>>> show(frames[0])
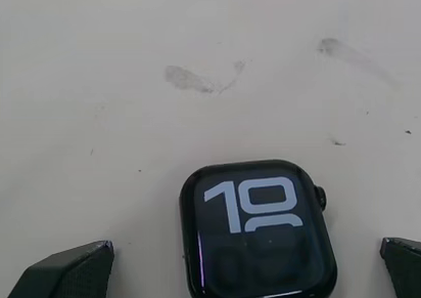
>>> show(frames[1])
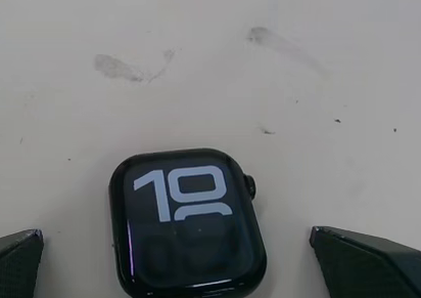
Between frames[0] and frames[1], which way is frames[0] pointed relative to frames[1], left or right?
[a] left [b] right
a

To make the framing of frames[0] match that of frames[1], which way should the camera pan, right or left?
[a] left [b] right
b

